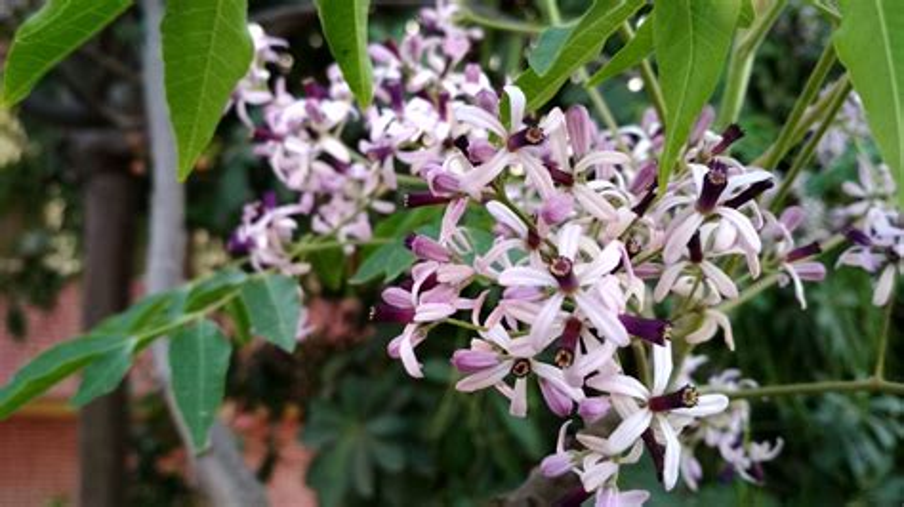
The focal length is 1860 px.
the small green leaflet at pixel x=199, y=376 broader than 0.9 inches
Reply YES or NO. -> NO
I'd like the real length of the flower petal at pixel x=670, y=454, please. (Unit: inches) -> approx. 0.4 inches
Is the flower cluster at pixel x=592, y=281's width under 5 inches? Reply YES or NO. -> YES
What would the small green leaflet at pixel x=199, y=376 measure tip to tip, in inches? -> approx. 1.0 inches
